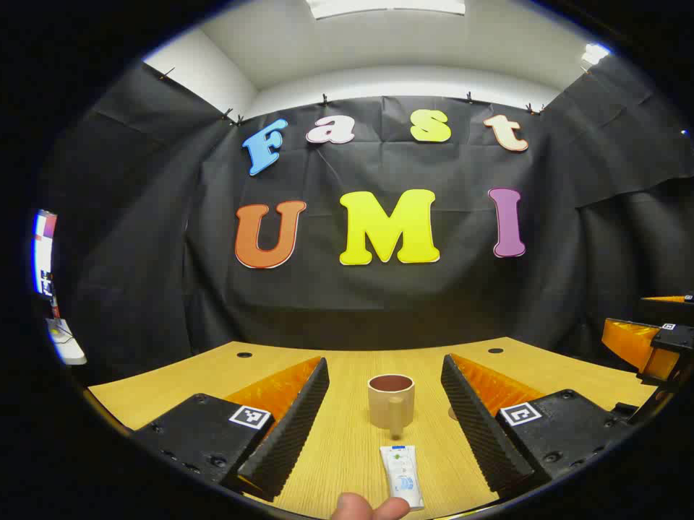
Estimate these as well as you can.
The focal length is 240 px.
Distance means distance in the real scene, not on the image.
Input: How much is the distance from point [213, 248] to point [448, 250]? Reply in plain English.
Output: In the real scene, point [213, 248] and point [448, 250] are separated by 866 millimeters, point to point.
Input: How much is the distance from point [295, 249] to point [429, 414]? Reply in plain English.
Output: In the real scene, point [295, 249] and point [429, 414] are separated by 686 millimeters, point to point.
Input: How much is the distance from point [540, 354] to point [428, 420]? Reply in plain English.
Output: In the real scene, point [540, 354] and point [428, 420] are separated by 436 millimeters, point to point.
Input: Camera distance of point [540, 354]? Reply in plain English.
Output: The estimated depth of point [540, 354] from the camera is 425 millimeters.
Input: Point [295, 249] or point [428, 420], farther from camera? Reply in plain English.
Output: Of the pair point [295, 249] and point [428, 420], the one farther out is point [295, 249].
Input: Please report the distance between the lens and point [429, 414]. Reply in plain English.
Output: Point [429, 414] has a depth from the camera of 291 millimeters.
